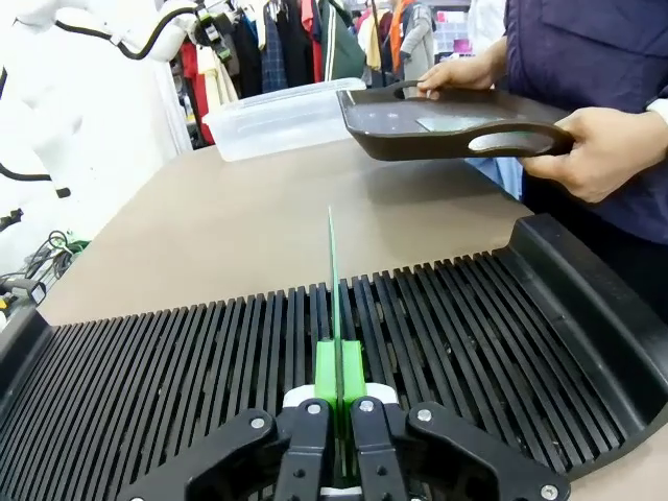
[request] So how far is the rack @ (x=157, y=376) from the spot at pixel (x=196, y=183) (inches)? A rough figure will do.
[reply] About 20in.
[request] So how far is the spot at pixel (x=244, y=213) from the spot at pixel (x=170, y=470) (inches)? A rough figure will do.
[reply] About 17in.
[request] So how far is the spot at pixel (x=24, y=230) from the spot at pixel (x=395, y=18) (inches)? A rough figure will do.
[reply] About 123in.
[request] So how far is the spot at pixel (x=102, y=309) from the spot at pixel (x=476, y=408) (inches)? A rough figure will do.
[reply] About 13in.
